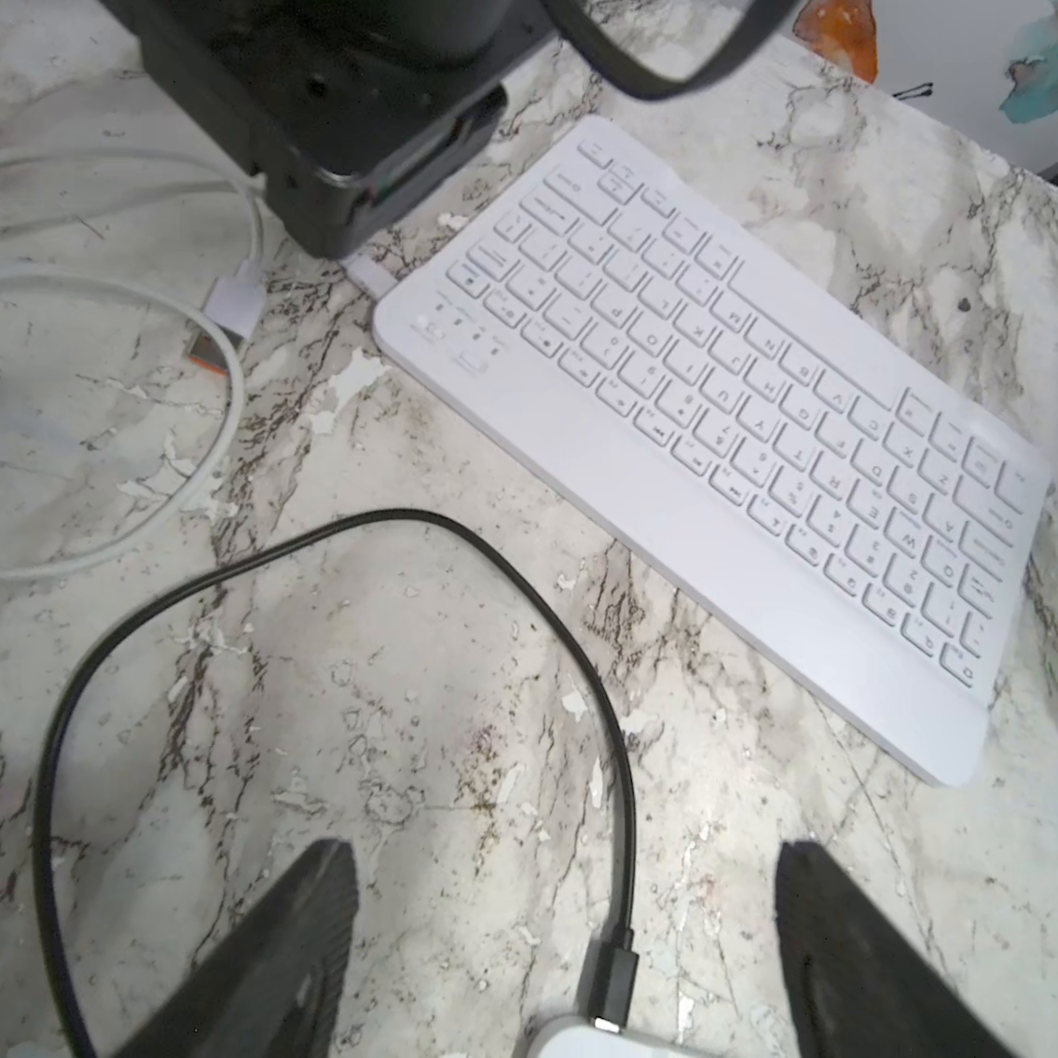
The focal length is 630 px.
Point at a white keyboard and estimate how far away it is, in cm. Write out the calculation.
Pixel: (833, 501)
Opposite edges: (473, 221), (1007, 634)
Apparent span = sqrt((1007 - 473)**2 + (634 - 221)**2) = 675 px
Actual span ~ 24.9 cm
Distance from the camera = focal length * actual span / apparent span = 630 * 24.9 / 675 = 23.2 cm
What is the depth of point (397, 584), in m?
0.190
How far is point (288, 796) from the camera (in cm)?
16.4
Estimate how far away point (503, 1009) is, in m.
0.160
